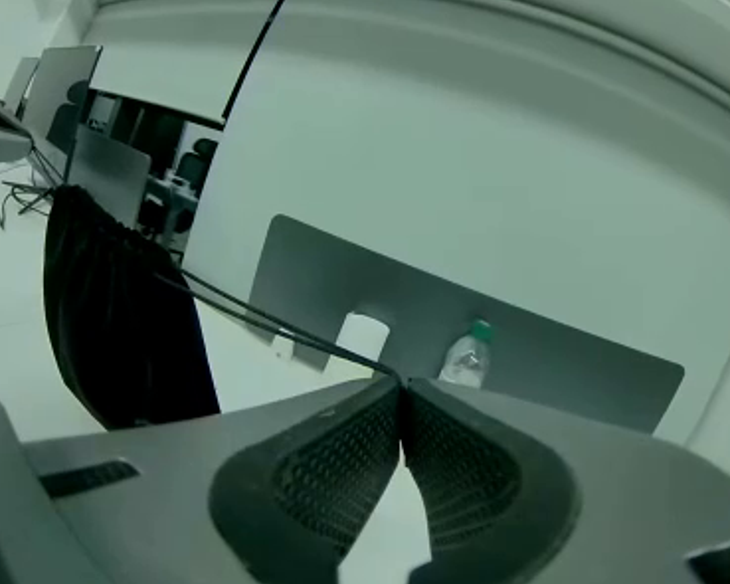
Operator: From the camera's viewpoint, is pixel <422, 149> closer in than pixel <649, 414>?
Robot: No.
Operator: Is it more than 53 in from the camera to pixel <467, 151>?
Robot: No.
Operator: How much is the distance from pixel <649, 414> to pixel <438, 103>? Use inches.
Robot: 32.4 in.
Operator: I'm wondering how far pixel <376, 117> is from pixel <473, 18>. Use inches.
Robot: 15.8 in.
